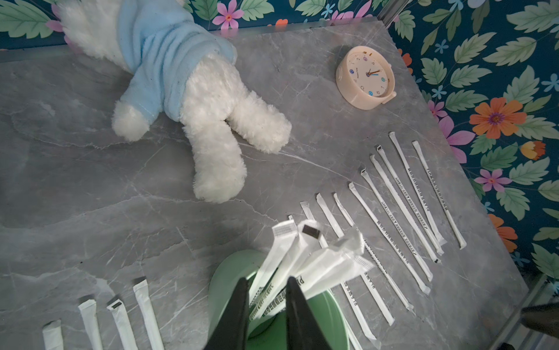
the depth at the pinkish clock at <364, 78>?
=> It's roughly 41.7 centimetres from the lens.
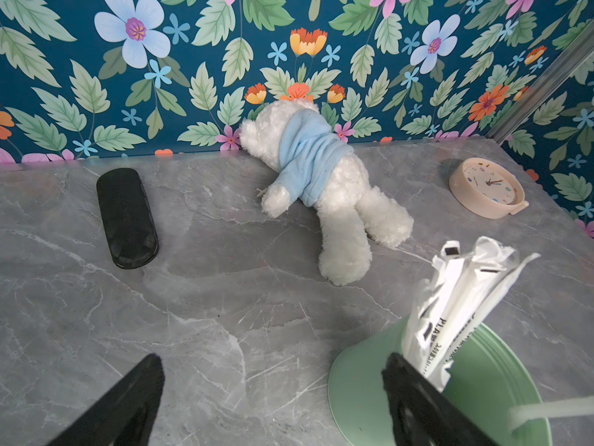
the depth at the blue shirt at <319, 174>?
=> It's roughly 36.2 centimetres from the lens.
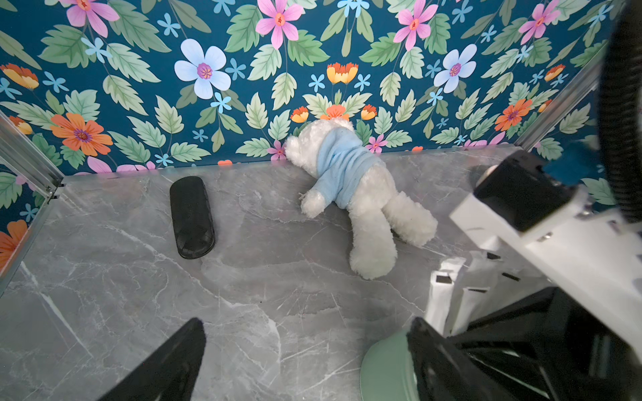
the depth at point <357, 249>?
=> It's roughly 35.7 centimetres from the lens.
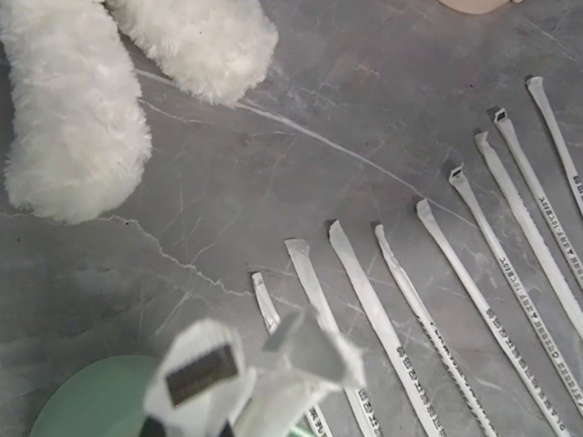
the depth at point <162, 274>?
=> It's roughly 28.5 centimetres from the lens.
